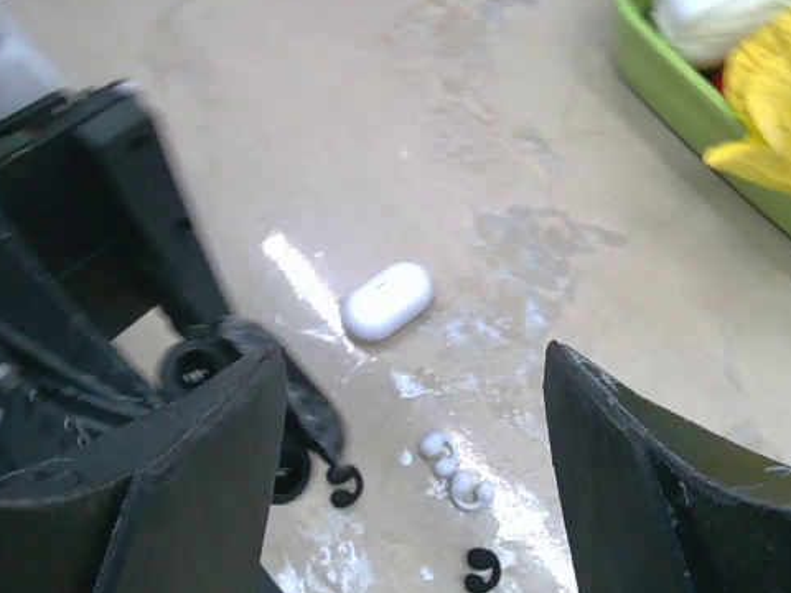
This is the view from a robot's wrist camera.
Give the straight-line distance between the green plastic tray at (655,56) and the tool tip. Use cm. Answer: Around 40.5 centimetres
